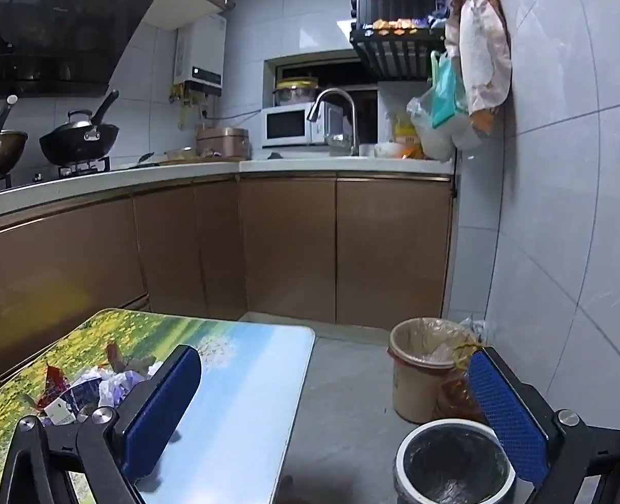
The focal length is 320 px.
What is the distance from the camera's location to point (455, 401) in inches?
26.74

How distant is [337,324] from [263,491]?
44.38 inches

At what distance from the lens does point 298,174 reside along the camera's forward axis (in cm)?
126.4

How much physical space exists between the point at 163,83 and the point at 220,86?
0.381 meters

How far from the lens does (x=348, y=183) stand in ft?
3.936

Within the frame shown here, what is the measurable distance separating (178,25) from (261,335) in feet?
5.723

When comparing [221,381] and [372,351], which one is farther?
[372,351]

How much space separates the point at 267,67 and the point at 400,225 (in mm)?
1388

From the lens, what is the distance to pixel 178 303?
1.057m

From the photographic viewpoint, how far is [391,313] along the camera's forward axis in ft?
4.198

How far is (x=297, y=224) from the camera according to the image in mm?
1323

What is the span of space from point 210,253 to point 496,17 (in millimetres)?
1308

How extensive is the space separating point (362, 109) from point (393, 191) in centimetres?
85.6

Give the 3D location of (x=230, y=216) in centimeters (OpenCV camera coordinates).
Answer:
(-34.8, -15.2, 134.1)

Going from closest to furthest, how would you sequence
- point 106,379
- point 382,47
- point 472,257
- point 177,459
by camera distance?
point 177,459, point 106,379, point 472,257, point 382,47

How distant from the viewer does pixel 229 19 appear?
1711 millimetres

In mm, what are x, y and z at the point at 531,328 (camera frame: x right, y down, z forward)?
(458, 160, 524)

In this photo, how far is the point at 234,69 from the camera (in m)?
1.793

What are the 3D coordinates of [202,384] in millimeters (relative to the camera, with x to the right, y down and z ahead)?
(-178, 214, 462)

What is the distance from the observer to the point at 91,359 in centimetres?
49.8

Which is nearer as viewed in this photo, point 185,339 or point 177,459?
point 177,459

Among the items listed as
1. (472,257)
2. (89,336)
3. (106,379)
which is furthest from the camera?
(472,257)

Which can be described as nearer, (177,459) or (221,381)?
(177,459)
